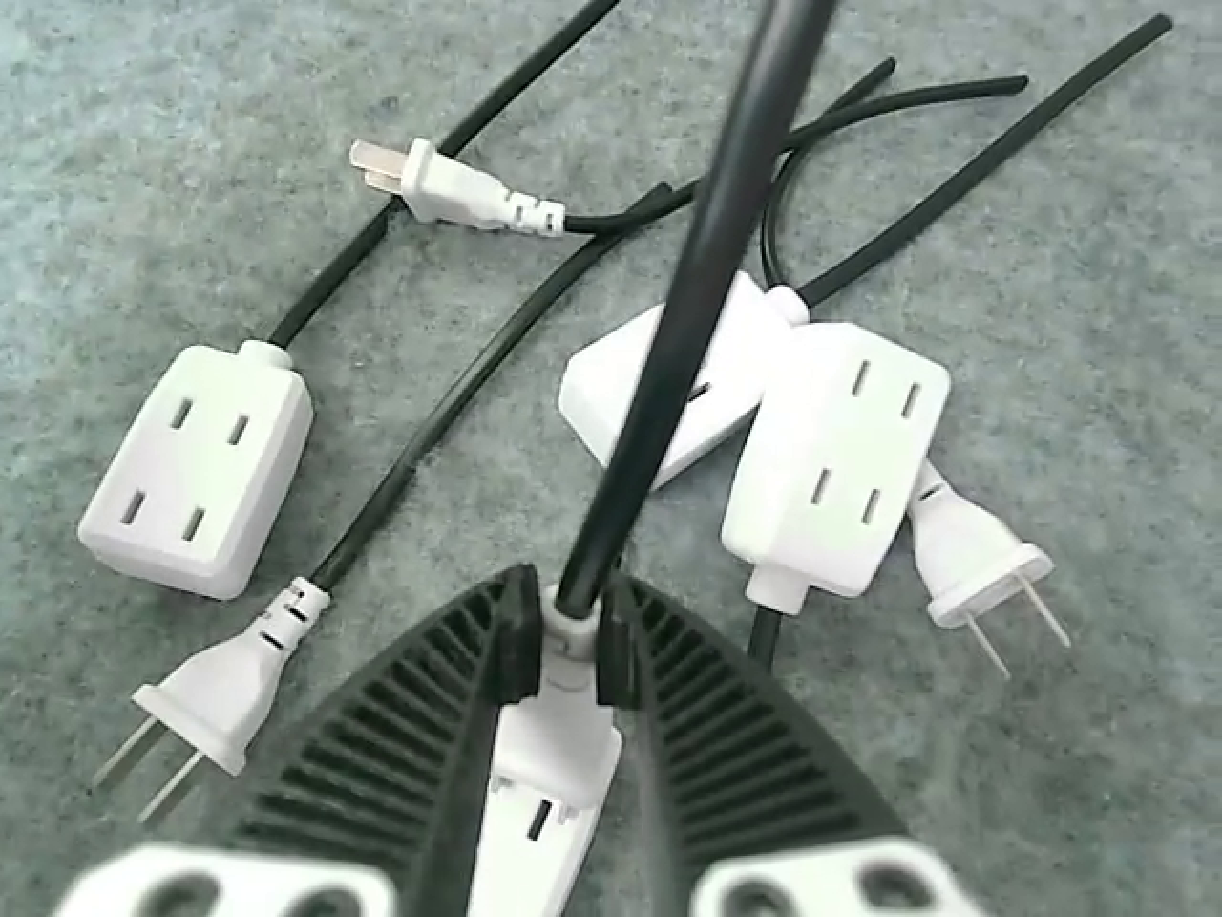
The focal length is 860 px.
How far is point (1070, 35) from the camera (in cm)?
23.4
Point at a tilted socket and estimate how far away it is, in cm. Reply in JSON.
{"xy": [611, 390], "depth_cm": 17.1}
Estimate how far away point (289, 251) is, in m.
0.220
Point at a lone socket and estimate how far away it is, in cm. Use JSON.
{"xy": [195, 470], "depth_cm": 17.6}
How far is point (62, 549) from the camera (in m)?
0.194
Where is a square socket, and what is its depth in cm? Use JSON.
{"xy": [835, 459], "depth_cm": 17.0}
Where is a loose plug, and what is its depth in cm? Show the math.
Pixel: (974, 556)
Opposite edges: (941, 625), (1012, 533)
Size in pixels = sqrt((1012 - 941)^2 + (625 - 533)^2) = 116 px
Physical size ≈ 2.3 cm
Distance = focal length * physical size / size in pixels = 860 * 2.3 / 116 = 17.1 cm
